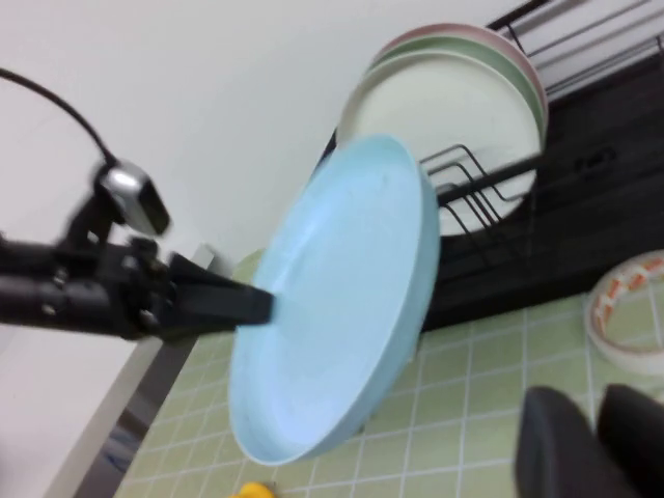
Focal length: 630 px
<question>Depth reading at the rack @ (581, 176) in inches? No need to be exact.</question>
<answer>About 23 inches</answer>
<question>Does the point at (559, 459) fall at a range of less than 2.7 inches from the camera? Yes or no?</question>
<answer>No</answer>
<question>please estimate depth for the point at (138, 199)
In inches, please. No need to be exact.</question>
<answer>About 17 inches</answer>
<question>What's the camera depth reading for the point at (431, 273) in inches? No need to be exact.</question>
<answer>About 12 inches</answer>
